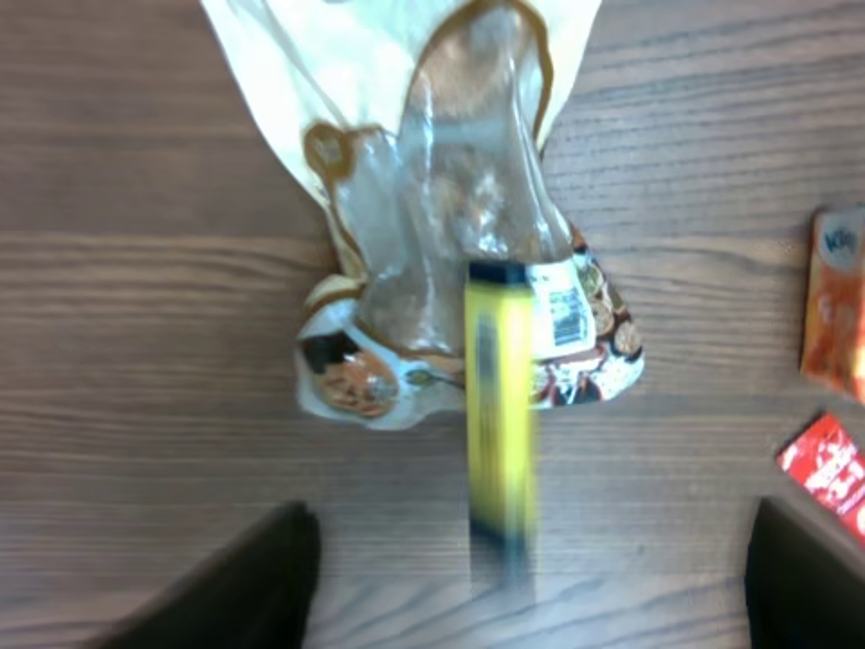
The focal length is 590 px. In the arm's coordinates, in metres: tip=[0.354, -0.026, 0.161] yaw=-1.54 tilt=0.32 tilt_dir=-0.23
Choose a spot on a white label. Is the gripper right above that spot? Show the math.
White label: at (561, 312)
Spot straight below the gripper: (482, 345)
Offset right in the image ≈ 0.031 m
Offset up in the image ≈ 0.018 m
Image right, in the arm's axes = (cos(yaw), sin(yaw)) = (cos(-1.54), sin(-1.54)) = (0.031, -1.000)
Image up, in the arm's axes = (-sin(yaw), cos(yaw)) = (1.000, 0.031)
Move = offset right × image right + offset up × image up = 0.031 × (0.031, -1.000) + 0.018 × (1.000, 0.031) = (0.019, -0.030) m
New position = tip + move = (0.354, -0.026) + (0.019, -0.030) = (0.373, -0.056) m
Length of the move = √(0.019² + (-0.030)²) = 0.036 m
Lined up (within 0.02 m)? 0.036 ≥ 0.02, so no
